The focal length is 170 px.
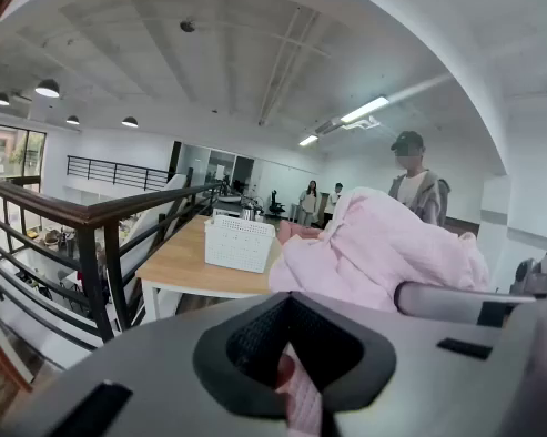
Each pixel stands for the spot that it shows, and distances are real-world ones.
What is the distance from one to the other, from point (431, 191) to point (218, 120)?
265.26 inches

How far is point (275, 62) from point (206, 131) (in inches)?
166.98

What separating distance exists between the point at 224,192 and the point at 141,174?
4.35 metres

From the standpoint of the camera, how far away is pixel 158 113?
501.0cm

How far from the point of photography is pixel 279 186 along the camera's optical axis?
6.52m

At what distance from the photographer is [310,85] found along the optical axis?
9.523ft

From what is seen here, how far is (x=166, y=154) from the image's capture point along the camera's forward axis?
564.1 cm

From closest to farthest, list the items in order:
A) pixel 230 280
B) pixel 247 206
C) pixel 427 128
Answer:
pixel 230 280, pixel 247 206, pixel 427 128

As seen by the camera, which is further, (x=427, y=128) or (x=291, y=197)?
(x=291, y=197)

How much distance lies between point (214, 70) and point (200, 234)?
4.19 metres

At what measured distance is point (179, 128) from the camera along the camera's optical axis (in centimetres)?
539.0

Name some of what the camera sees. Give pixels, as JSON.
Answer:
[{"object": "far-off people", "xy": [311, 201]}]

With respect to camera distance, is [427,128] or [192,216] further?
[427,128]

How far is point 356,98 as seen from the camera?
2713 mm

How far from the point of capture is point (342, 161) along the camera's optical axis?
525.3 centimetres

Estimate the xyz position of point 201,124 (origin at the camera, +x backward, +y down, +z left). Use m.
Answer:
(-5.536, -3.485, 2.763)

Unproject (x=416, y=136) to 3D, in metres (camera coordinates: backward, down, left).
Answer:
(-0.744, -0.499, -0.872)

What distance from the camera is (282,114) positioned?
15.443ft
